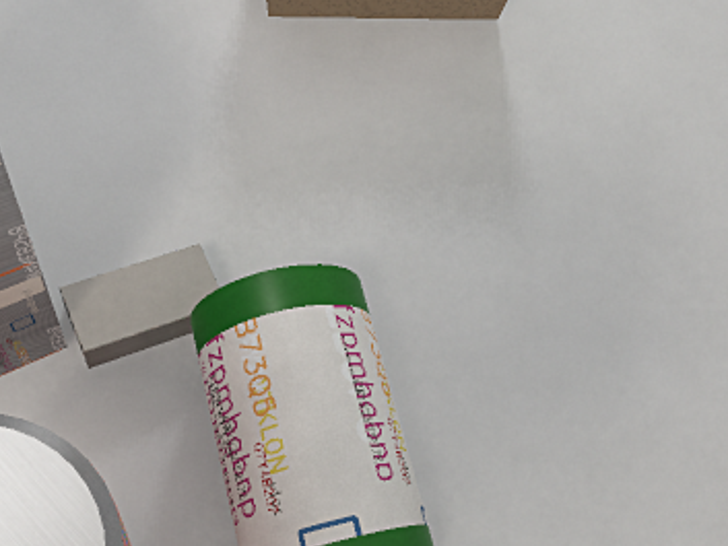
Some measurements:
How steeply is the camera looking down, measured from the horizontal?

~62 degrees.

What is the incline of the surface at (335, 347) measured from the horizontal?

~18 degrees.

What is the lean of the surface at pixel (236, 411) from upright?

~36 degrees.

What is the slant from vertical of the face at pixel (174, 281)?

~90 degrees.

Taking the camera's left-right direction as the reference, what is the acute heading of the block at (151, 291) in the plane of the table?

~25 degrees.

